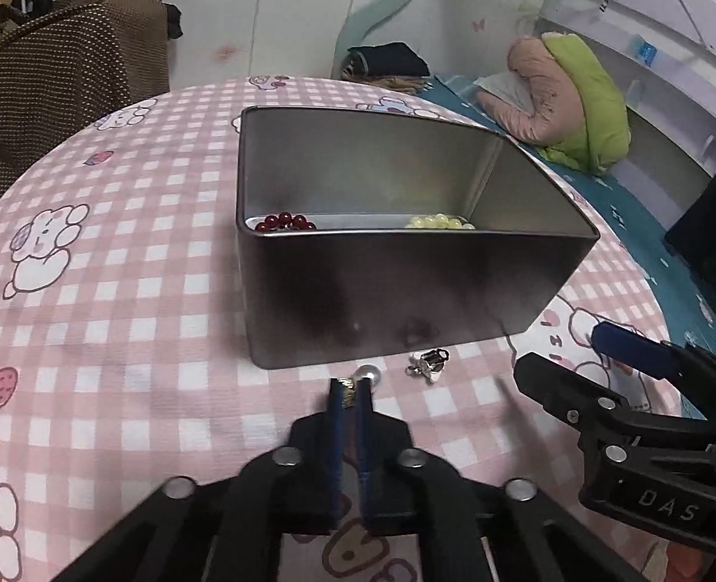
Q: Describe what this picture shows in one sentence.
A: A gripper reaches toward small jewellery-like pieces in front of a metal box holding red and pale yellow beads, on a table with a pink and white checked cloth.
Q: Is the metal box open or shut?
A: Open at the top
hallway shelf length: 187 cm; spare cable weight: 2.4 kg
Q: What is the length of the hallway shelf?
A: The hallway shelf is 187 cm long.
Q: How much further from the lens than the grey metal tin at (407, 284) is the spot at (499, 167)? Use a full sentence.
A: Along the optical axis, the spot at (499, 167) is offset behind the grey metal tin at (407, 284) by 2.8 inches.
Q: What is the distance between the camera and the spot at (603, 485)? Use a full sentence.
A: From where the picture was taken, the spot at (603, 485) is about 2.7 inches away.
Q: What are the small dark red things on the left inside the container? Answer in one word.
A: Beads
